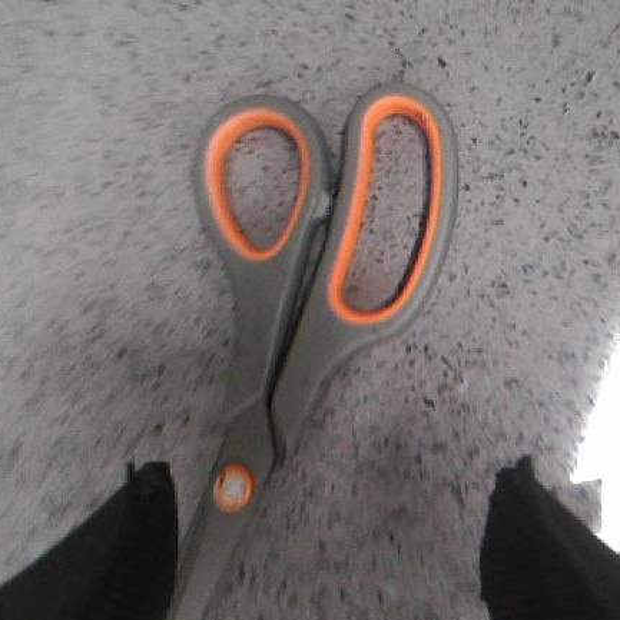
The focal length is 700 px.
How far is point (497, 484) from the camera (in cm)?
10.8
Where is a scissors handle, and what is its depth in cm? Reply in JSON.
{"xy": [331, 330], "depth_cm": 19.4}
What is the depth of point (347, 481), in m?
0.200
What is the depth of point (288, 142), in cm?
21.3
